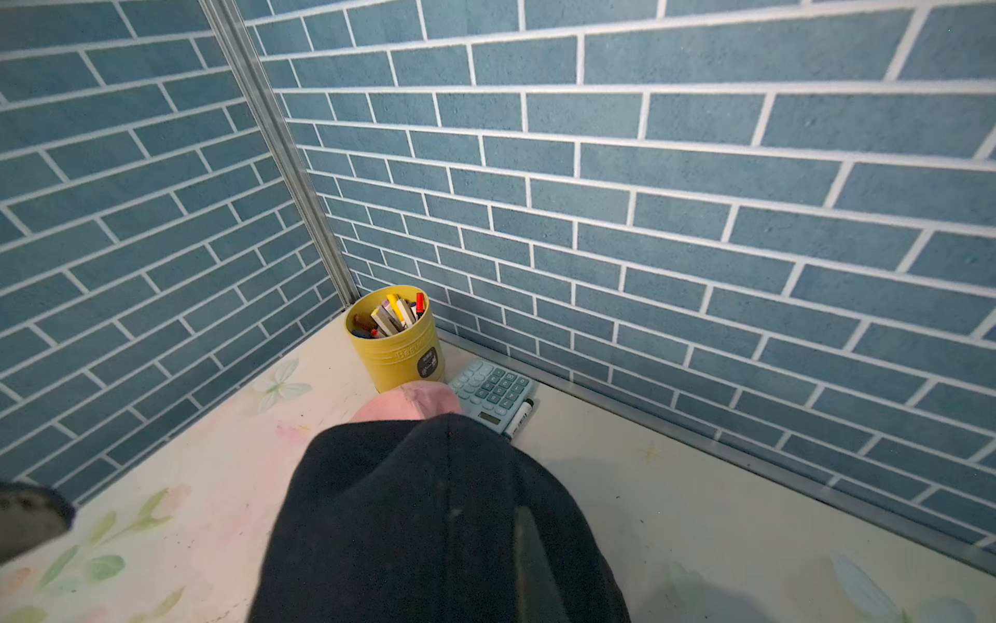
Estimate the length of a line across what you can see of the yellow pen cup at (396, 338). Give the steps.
True span ≈ 10.8 cm
Edges: (355, 349), (436, 328)
Apparent span = √((436 − 355)² + (349 − 328)²) = 84 px
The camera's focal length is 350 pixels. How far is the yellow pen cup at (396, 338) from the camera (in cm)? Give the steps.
Depth = focal length × true span ÷ apparent span = 350 × 10.8 ÷ 84 = 45.0 cm
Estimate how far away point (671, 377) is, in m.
0.47
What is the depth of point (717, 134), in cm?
29.8
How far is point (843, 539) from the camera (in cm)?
37.8
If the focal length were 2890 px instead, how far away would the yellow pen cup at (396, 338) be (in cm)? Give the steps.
Depth = focal length × true span ÷ apparent span = 2890 × 10.8 ÷ 84 = 371.6 cm
